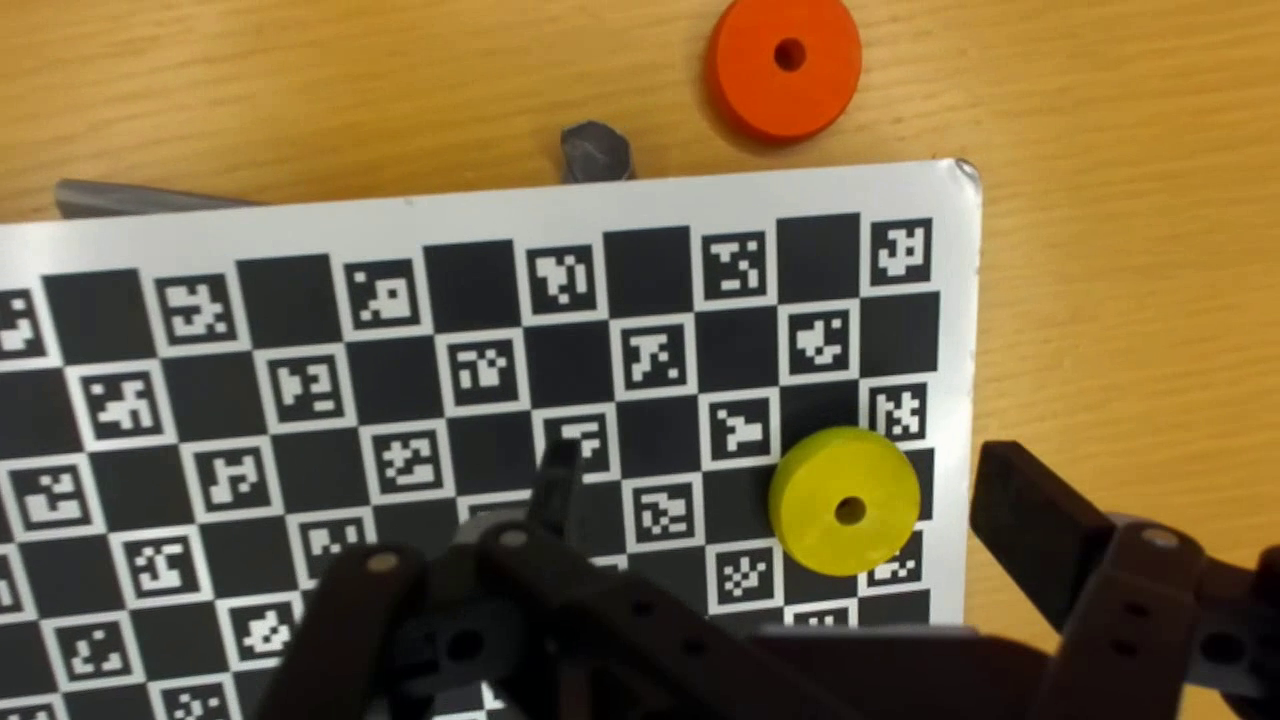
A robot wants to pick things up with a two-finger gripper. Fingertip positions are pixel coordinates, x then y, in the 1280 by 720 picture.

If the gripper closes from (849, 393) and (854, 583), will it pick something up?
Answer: Yes

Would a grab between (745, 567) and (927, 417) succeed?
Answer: Yes

